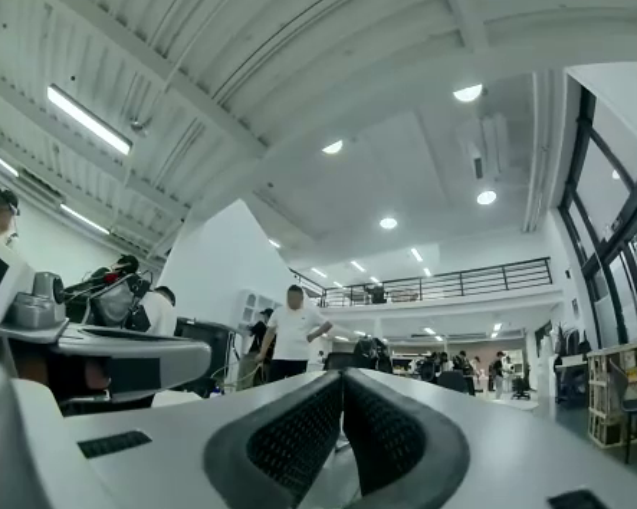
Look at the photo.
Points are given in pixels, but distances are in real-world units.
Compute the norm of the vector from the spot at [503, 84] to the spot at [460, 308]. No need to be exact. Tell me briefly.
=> roughly 5.1 meters
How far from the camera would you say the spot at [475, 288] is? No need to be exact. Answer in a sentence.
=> Its depth is about 4.7 meters.
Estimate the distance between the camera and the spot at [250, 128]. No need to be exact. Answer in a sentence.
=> It's about 1.8 meters away.
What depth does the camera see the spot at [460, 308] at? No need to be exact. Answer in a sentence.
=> That's 4.8 meters.
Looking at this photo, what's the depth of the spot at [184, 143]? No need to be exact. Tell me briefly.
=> Depth: 2.0 meters.
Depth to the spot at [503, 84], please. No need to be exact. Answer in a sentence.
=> It's 2.4 meters away.
